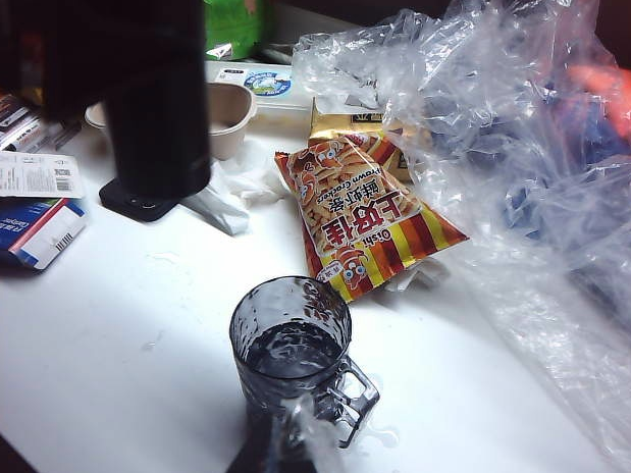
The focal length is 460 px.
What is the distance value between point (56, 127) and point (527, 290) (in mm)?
569

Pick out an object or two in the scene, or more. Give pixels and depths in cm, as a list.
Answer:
- cup (290,350): 36.1 cm

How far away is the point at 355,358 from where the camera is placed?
0.380 meters

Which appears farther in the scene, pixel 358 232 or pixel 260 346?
pixel 358 232

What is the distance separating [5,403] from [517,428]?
38.3 cm

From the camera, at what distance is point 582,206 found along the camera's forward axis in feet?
1.064

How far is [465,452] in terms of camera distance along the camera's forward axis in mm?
329

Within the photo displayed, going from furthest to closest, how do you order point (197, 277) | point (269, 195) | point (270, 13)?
point (270, 13)
point (269, 195)
point (197, 277)

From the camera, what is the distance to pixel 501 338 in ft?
1.287

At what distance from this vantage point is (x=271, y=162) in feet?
1.772

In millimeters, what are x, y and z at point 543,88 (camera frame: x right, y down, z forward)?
(172, -112, 347)

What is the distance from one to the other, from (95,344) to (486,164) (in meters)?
0.356

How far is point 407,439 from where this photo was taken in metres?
0.335

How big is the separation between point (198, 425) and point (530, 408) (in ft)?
0.816

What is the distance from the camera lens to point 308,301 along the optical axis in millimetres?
329

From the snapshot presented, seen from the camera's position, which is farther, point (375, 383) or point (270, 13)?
point (270, 13)

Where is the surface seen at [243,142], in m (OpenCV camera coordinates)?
(-0.087, -0.114, 0.560)

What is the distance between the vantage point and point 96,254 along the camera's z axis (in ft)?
1.506
